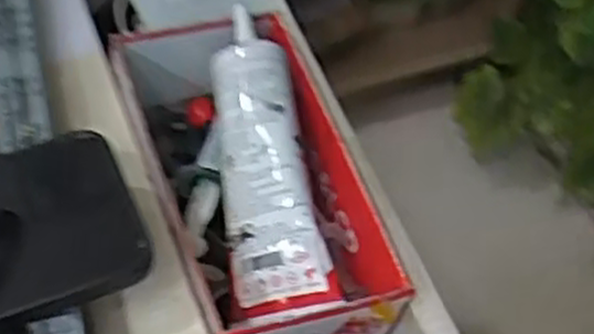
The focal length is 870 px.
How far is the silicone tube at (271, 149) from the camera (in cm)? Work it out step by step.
Endpoints: (233, 7), (302, 309)
Physical size ≈ 14.7 cm
Size in the image = √((302 - 233)² + (309 - 7)²) = 310 px
Depth = focal length × physical size / size in the image = 870 × 14.7 / 310 = 41.3 cm
